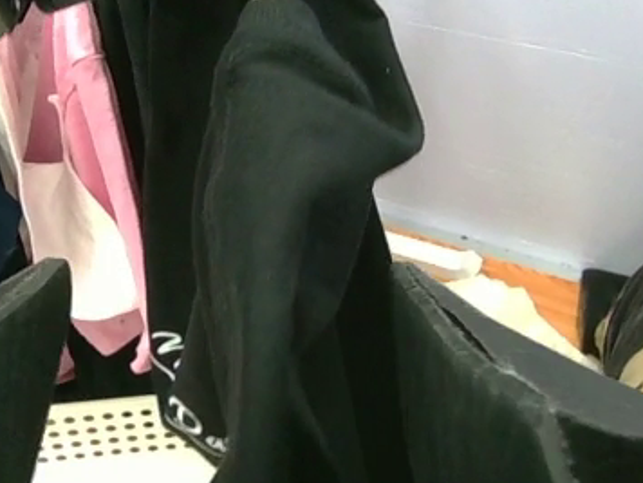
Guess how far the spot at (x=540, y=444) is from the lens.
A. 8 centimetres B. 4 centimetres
A
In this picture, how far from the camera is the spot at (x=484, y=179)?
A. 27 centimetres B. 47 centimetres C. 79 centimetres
C
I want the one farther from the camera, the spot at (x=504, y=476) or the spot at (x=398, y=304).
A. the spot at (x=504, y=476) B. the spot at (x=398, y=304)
B
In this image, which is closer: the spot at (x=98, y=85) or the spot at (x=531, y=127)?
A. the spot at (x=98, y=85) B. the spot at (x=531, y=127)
A
